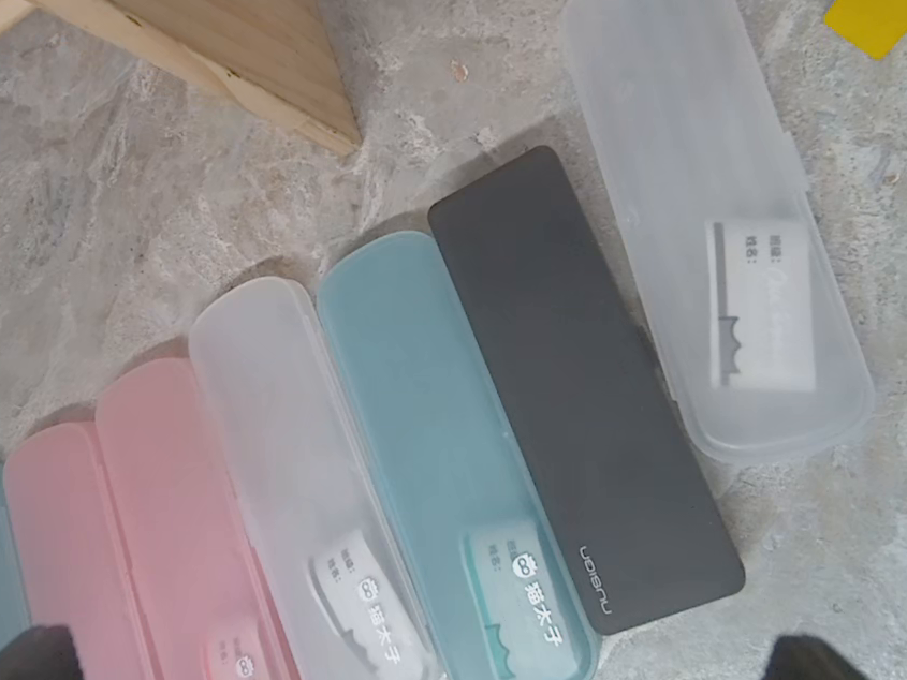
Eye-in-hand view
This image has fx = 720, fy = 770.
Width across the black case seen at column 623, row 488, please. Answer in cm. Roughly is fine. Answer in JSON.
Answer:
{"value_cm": 7}
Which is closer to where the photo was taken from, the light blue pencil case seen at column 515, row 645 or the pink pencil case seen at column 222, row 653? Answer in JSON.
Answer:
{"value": "light blue pencil case"}
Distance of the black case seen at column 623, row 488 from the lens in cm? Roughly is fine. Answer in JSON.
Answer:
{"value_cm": 32}
